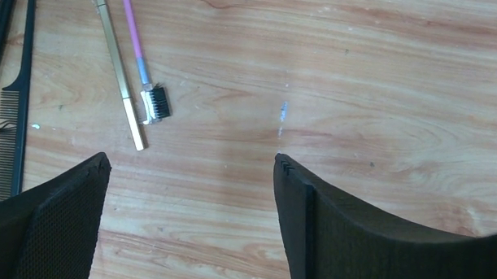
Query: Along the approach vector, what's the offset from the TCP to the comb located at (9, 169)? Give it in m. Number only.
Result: 0.063
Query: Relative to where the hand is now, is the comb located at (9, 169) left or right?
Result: left
